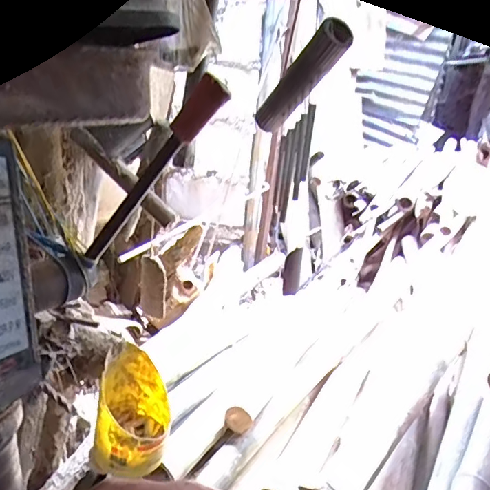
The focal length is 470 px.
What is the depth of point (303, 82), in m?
0.550
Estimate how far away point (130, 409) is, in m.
0.559
